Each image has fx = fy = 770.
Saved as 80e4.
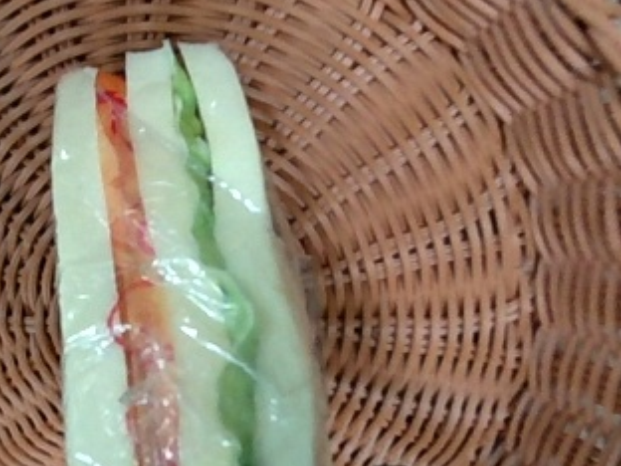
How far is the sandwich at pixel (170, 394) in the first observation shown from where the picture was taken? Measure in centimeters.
about 15.0 cm
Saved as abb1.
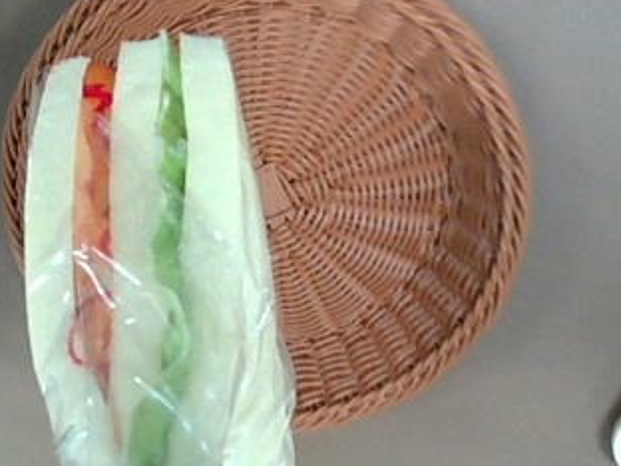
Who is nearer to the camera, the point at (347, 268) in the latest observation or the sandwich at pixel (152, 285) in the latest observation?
the sandwich at pixel (152, 285) in the latest observation
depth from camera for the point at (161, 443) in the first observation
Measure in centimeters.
about 14.8 cm
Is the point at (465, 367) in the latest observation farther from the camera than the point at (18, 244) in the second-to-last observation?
yes
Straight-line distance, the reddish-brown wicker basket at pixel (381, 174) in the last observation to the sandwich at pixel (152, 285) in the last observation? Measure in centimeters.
about 32.9 cm
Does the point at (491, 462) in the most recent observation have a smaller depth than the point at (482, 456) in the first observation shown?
no
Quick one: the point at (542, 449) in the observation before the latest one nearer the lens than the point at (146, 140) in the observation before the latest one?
no
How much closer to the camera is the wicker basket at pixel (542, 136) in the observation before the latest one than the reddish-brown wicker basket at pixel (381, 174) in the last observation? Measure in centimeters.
25.4 cm
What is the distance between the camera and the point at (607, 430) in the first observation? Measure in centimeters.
about 20.7 cm
